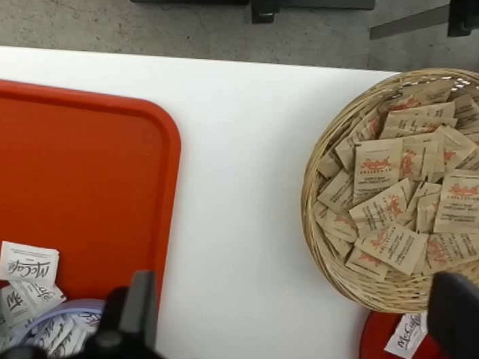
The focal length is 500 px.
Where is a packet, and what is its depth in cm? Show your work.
Location: (465, 184)
Endpoints: (455, 232), (468, 171)
Apparent size = √((468 - 455)² + (232 - 171)²) = 62 px
Real size ≈ 6.1 cm
Distance from the camera = focal length · real size / apparent size = 500 · 6.1 / 62 = 49.2 cm
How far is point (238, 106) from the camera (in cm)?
49.0
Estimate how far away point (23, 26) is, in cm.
127.8
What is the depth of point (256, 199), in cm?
52.1
